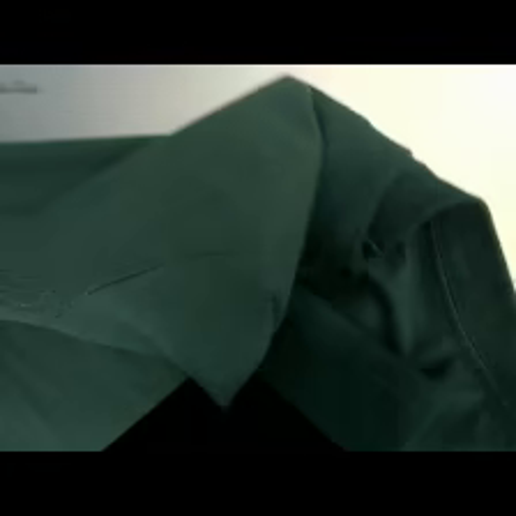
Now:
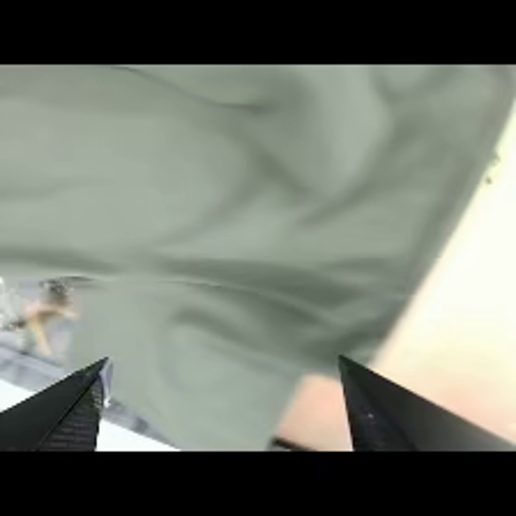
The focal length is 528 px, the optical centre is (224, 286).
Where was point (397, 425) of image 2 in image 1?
on the gripper
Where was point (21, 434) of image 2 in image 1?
on the gripper
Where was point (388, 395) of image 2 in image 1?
on the gripper
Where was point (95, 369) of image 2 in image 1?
on the gripper
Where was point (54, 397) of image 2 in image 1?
on the gripper
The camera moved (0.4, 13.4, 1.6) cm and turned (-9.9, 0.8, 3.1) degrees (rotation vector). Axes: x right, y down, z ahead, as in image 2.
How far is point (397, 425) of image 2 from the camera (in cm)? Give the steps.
Match in image 1: it moves with the camera, so can't triangulate
Depth by eye ≈ 14.2 cm
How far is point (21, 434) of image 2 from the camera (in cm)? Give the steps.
Match in image 1: it moves with the camera, so can't triangulate
Depth by eye ≈ 13.4 cm
